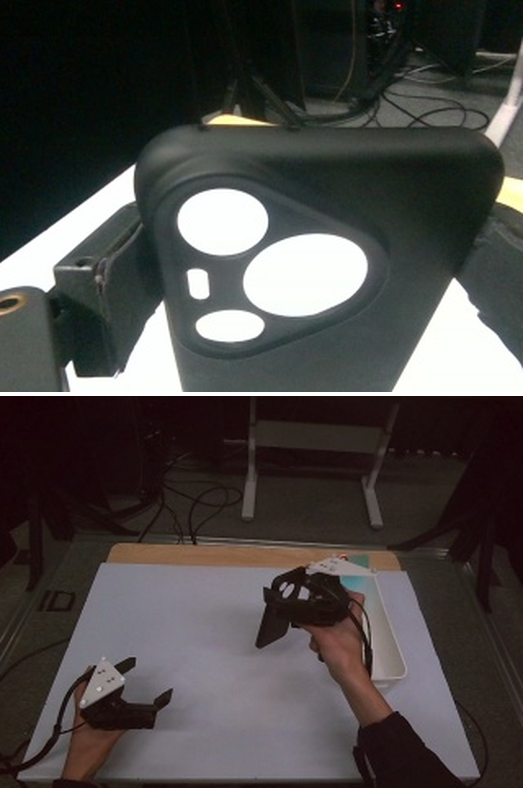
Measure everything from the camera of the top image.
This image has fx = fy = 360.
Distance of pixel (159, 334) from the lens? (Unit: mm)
327 millimetres
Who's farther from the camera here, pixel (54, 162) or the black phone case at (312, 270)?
Pixel (54, 162)
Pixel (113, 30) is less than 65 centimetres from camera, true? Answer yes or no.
No
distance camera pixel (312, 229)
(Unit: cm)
7.4 centimetres
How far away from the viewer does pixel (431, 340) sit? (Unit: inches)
10.7 inches
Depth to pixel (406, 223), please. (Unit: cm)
7.5 centimetres
